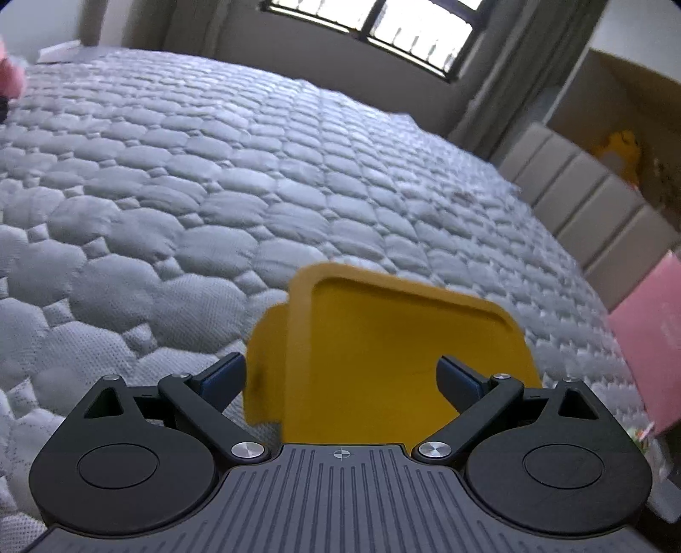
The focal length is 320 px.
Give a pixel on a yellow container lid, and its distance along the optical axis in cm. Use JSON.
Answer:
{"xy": [399, 340], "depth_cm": 18.8}

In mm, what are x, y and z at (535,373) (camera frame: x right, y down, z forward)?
(147, 71, 201)

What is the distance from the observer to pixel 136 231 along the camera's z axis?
24.1cm

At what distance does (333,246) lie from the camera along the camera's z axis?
33.9cm

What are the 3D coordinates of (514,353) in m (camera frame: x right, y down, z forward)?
(0.137, 0.058, 0.219)

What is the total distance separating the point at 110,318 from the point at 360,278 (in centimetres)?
17.8

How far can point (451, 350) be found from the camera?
0.200 metres

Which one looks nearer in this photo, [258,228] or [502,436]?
[502,436]

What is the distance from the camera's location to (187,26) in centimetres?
124.6

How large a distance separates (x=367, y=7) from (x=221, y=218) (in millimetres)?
1979

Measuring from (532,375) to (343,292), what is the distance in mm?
155

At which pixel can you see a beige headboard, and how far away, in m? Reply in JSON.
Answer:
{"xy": [587, 204], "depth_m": 0.827}

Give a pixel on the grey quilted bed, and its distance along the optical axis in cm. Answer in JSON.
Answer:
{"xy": [212, 178], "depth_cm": 34.6}

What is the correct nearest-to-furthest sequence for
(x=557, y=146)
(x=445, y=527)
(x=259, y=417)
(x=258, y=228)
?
(x=445, y=527), (x=259, y=417), (x=258, y=228), (x=557, y=146)

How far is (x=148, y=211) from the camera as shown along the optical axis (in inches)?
10.39

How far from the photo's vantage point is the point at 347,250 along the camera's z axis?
34.3 centimetres

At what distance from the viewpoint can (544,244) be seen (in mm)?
740

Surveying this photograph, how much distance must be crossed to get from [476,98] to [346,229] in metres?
1.889

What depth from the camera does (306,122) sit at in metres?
0.629

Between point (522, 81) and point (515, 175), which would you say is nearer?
point (515, 175)

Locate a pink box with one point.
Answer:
(651, 340)
